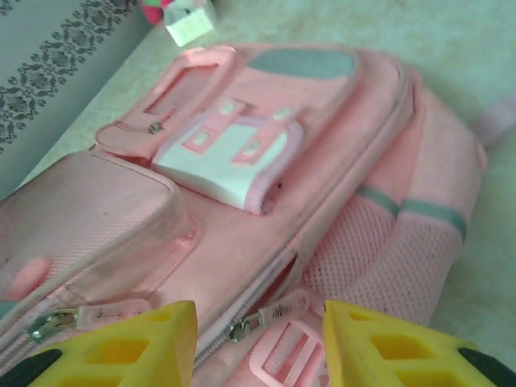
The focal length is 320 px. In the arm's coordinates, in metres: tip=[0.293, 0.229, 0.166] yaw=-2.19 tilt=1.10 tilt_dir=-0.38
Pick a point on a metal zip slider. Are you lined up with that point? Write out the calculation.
Metal zip slider: at (291, 306)
Going straight down, the gripper lands at: (361, 368)
Gap right in the picture: about -0.017 m
Gap up in the picture: about 0.024 m
Picture right, in the arm's axes = (cos(yaw), sin(yaw)) = (cos(-2.19), sin(-2.19)) = (-0.580, -0.814)
Picture up, in the arm's axes = (-sin(yaw), cos(yaw)) = (0.814, -0.580)
Move = gap right * picture right + gap up * picture up = -0.017 * (-0.580, -0.814) + 0.024 * (0.814, -0.580) = (0.029, 0.000) m
Goal = tip + move = (0.293, 0.229) + (0.029, 0.000) = (0.322, 0.229) m
Distance to move = sqrt(0.029^2 + 0.000^2) = 0.029 m
Lined up (within 0.02 m)? 0.029 >= 0.02, so no
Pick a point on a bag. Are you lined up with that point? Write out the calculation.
Bag: at (278, 179)
Going straight down, the gripper lands at: (361, 368)
Gap right in the picture: about -0.014 m
Gap up in the picture: about 0.098 m
Picture right, in the arm's axes = (cos(yaw), sin(yaw)) = (cos(-2.19), sin(-2.19)) = (-0.580, -0.814)
Picture up, in the arm's axes = (-sin(yaw), cos(yaw)) = (0.814, -0.580)
Move = gap right * picture right + gap up * picture up = -0.014 * (-0.580, -0.814) + 0.098 * (0.814, -0.580) = (0.088, -0.045) m
Goal = tip + move = (0.293, 0.229) + (0.088, -0.045) = (0.381, 0.184) m
Distance to move = sqrt(0.088^2 + (-0.045)^2) = 0.099 m
Lined up (within 0.02 m)? 0.099 >= 0.02, so no
